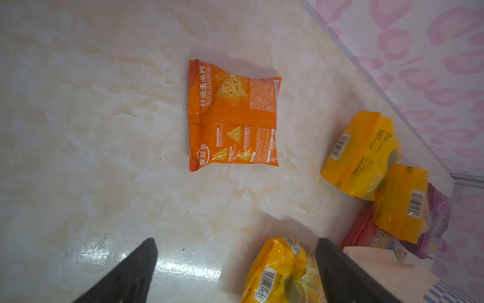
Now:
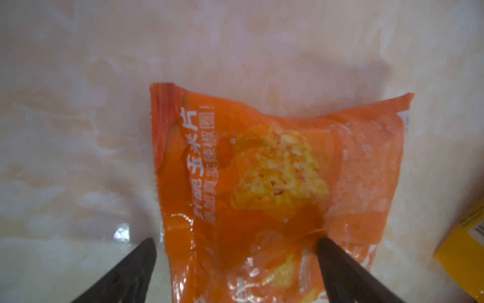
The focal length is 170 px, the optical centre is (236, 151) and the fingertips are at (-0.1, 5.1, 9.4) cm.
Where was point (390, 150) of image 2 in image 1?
[267, 87]
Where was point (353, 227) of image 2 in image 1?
[258, 117]
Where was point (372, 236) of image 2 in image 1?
[270, 123]
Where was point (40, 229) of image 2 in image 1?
[136, 112]
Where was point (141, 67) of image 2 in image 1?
[184, 55]
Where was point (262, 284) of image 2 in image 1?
[226, 136]
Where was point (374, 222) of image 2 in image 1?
[269, 116]
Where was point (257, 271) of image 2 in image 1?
[224, 126]
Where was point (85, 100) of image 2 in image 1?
[162, 65]
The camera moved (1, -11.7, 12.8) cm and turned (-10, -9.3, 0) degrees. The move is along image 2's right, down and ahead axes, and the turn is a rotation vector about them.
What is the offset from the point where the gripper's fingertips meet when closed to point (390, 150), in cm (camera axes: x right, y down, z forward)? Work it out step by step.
In image 1: (267, 87)
Lens distortion: small, but non-square pixels can throw off triangulation
Depth ≈ 7.9 cm
Right of the camera = (x − centre x) × depth ÷ focal length = (390 − 236) × 7.9 ÷ 170 = 7.2 cm
Down from the camera = (y − centre y) × depth ÷ focal length = (150 − 151) × 7.9 ÷ 170 = 0.0 cm
From the fingertips = (right, down, depth) − fingertips = (7.2, 0.0, 7.9) − (-0.1, 5.1, 9.4) = (7.3, -5.1, -1.5) cm
If I closed now, would that point be between the fingertips? no
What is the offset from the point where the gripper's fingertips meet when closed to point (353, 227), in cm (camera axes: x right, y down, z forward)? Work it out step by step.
In image 1: (258, 117)
Lens distortion: small
With the camera's turn undone = (258, 117) rotated by (10, 9.3, 0) degrees = (289, 83)
Disparity in y = 83 − 227 = -144 px
Pixels from centre = 83 − 151 = -68 px
Depth = (focal length × move down − pixels from centre × move ahead) ÷ disparity = (170 × (-11.7) − (-68) × 12.8) ÷ (-144) = (-1989 − (-870.4)) ÷ (-144) = -1118.6 ÷ (-144) = 7.8 cm
Right of the camera ≈ 5.4 cm
Down from the camera ≈ 3.3 cm
From the fingertips = (right, down, depth) − fingertips = (5.4, 3.3, 7.8) − (-0.1, 5.1, 9.4) = (5.5, -1.8, -1.6) cm
If I closed now, would that point be between the fingertips? no
